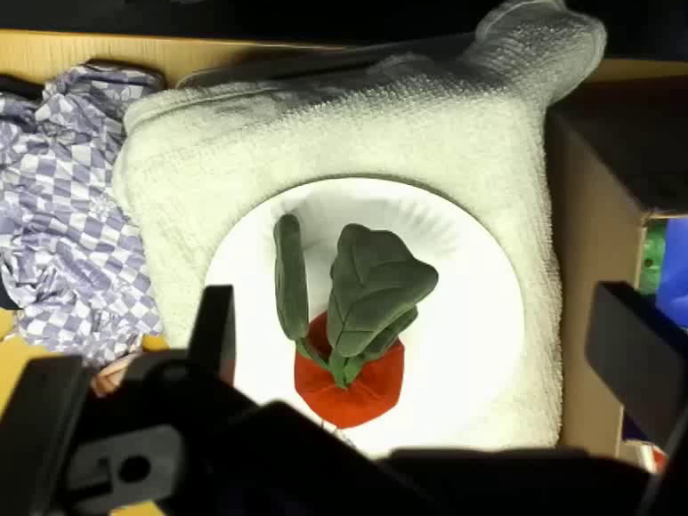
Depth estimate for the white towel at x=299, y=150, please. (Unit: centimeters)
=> 42.2 cm
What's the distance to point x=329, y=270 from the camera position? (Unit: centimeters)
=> 46.2 cm
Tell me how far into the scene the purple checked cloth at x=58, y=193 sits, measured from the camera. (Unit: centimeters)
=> 52.1 cm
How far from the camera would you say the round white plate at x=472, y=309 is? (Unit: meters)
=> 0.469 m
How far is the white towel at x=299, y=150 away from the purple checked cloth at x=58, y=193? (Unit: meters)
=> 0.229 m
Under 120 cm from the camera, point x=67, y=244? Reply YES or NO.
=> YES
